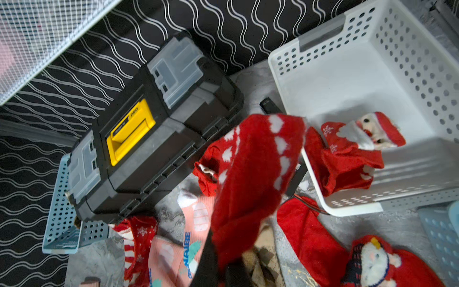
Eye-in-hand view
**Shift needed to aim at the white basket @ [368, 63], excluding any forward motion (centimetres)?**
right 29 cm, then up 7 cm

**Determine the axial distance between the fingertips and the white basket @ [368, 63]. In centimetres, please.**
29 cm

